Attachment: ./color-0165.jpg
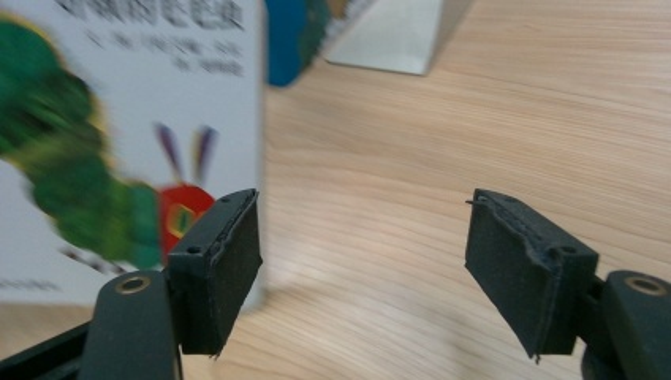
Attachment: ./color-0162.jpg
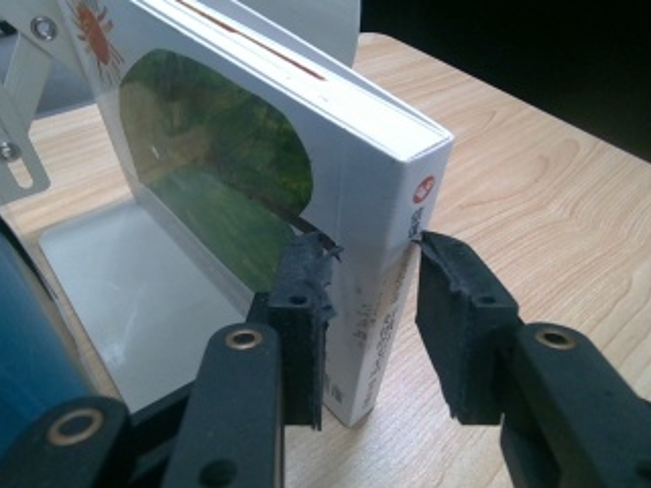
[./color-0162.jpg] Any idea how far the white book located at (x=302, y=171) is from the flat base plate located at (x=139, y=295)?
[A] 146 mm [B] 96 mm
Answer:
A
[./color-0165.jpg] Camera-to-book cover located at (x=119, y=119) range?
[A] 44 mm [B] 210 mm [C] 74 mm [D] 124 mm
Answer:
D
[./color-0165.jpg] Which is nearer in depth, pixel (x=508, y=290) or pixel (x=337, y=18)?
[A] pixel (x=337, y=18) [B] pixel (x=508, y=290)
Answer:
B
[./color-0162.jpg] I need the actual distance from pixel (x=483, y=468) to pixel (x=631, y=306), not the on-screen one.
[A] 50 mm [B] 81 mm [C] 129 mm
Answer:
C
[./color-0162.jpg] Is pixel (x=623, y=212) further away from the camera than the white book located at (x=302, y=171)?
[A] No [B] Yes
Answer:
B
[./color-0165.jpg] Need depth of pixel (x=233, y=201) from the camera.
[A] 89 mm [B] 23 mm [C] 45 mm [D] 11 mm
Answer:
A
